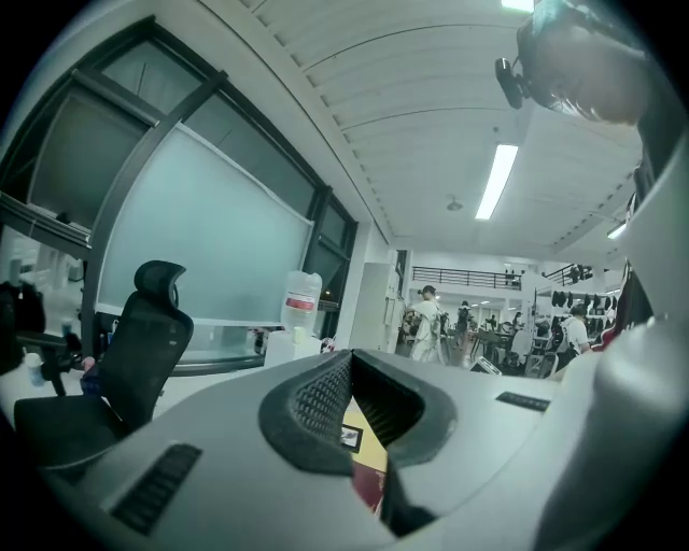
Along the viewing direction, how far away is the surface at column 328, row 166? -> about 1.68 meters
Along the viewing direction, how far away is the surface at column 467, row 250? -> about 2.88 meters
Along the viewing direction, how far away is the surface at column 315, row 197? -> about 2.01 meters
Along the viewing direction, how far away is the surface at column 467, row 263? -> about 4.86 meters
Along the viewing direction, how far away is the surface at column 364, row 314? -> about 2.32 meters
